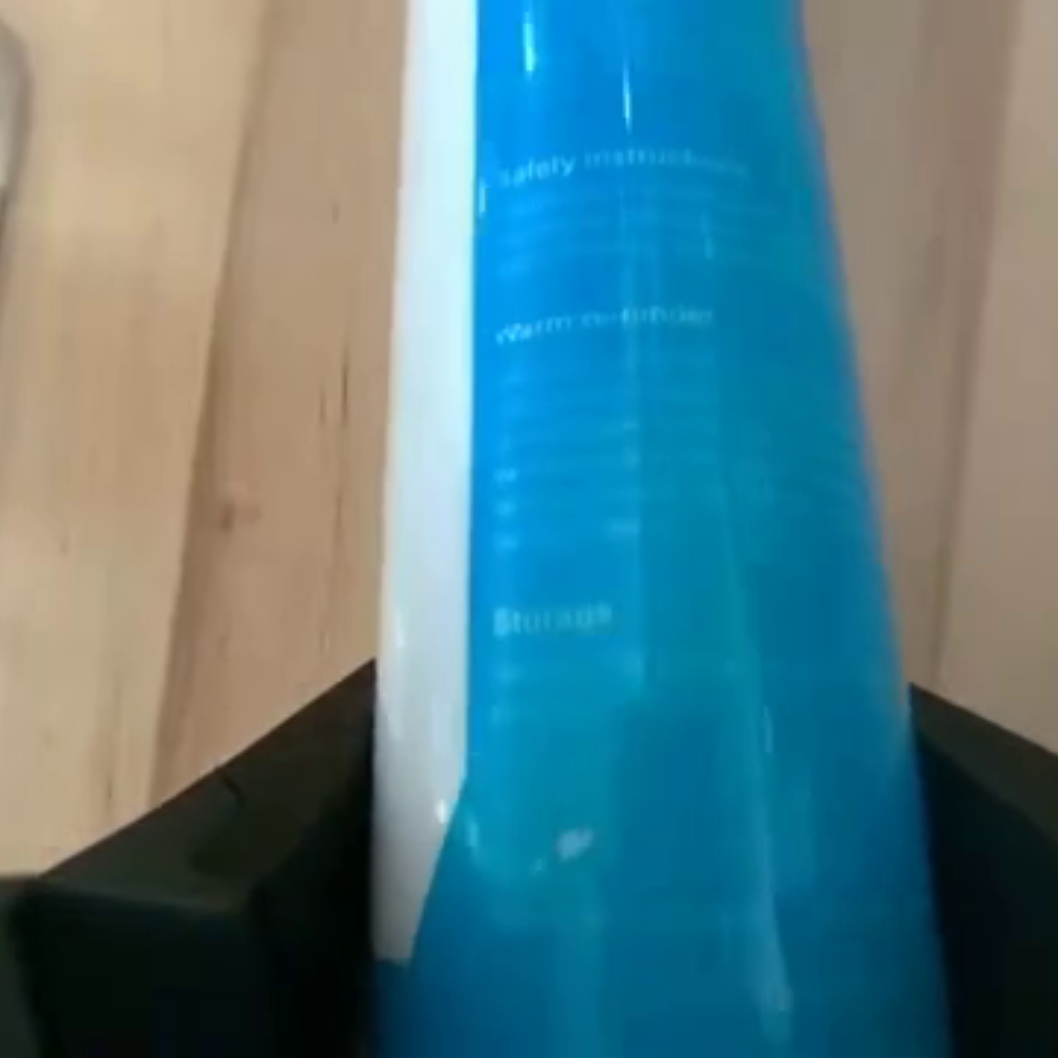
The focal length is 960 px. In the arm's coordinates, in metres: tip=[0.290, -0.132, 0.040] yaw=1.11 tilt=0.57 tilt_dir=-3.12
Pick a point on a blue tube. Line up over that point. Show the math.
Blue tube: pixel (677, 912)
Spot straight below the gripper: (624, 703)
Error right in the picture ≈ 0.012 m
Error up in the picture ≈ -0.013 m
Picture right, in the arm's axes = (cos(yaw), sin(yaw)) = (cos(1.11), sin(1.11)) = (0.445, 0.896)
Picture up, in the arm's axes = (-sin(yaw), cos(yaw)) = (-0.896, 0.445)
Move = error right × picture right + error up × picture up = 0.012 × (0.445, 0.896) + (-0.013) × (-0.896, 0.445) = (0.017, 0.005) m
Target = tip + move = (0.290, -0.132) + (0.017, 0.005) = (0.307, -0.127) m
Distance to move = √(0.017² + 0.005²) = 0.018 m
Already lined up (within 0.02 m)? 0.018 < 0.02, so yes
